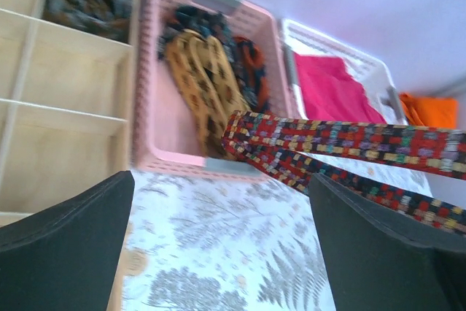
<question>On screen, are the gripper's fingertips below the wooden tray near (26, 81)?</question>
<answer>Yes.</answer>
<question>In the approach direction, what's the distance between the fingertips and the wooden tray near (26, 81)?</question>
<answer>20 cm in the pointing direction.</answer>
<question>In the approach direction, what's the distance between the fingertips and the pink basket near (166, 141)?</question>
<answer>19 cm in the pointing direction.</answer>
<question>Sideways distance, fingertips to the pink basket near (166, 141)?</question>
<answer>Around 8 cm to the left.</answer>
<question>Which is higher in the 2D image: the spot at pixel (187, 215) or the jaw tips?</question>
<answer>The jaw tips are higher in the 2D image.</answer>
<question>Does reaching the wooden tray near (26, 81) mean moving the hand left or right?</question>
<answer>Hmm, left.</answer>
